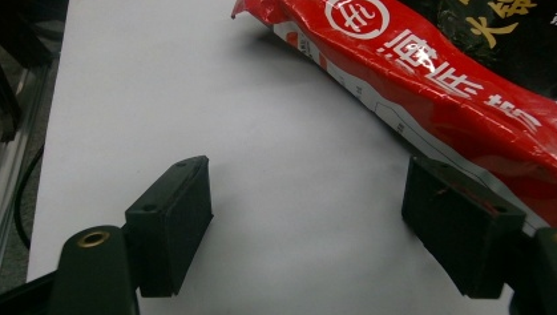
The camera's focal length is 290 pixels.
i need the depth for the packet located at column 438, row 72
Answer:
~10.7 cm
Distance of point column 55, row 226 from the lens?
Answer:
~10.9 cm
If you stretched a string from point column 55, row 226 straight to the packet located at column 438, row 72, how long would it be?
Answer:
~15.6 cm
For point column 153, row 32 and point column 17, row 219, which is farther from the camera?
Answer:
point column 17, row 219
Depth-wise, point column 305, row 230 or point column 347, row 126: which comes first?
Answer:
point column 305, row 230
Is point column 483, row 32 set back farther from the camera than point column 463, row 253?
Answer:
yes
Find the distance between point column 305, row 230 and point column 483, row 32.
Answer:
~10.9 cm
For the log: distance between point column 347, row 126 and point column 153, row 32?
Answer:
~12.1 cm
